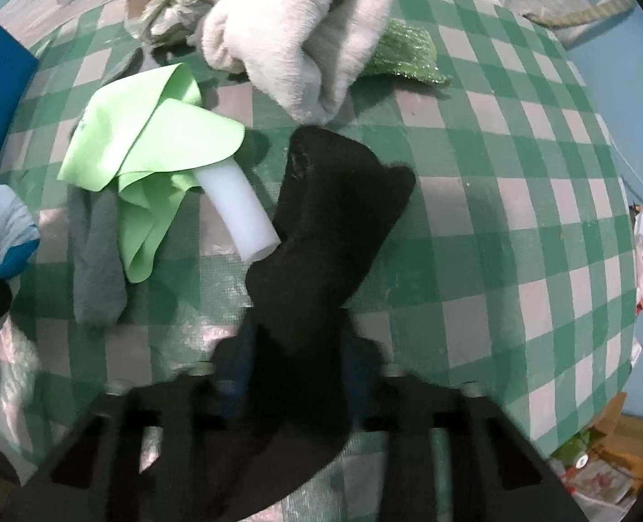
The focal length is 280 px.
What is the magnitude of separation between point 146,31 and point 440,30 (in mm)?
220

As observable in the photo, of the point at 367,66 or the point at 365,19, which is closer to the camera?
the point at 365,19

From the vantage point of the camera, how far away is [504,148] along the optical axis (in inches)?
6.06

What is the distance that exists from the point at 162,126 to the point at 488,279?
0.630 ft

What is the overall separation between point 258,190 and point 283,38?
3.00 inches

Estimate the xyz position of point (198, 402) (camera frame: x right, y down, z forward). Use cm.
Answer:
(-3.4, 4.1, 6.8)

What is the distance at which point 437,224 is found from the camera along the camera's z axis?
0.143 meters

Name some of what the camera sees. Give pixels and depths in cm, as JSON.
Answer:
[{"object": "tube", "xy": [241, 212], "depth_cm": 11.8}, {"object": "black sock", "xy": [331, 226], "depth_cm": 10.7}, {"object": "towel", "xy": [304, 31], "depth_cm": 7.6}]

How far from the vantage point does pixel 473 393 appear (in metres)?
0.072

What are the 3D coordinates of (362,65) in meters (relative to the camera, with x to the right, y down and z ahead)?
(0.021, -0.090, 0.105)

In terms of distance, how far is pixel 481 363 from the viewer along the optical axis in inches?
5.20

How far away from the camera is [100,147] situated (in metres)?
0.095

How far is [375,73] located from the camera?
0.138m

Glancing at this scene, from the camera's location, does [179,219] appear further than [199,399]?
Yes

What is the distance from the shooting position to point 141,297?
12.0 cm

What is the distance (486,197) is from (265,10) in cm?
15.5

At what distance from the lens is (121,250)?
0.109 metres

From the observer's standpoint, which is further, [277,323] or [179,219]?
[179,219]
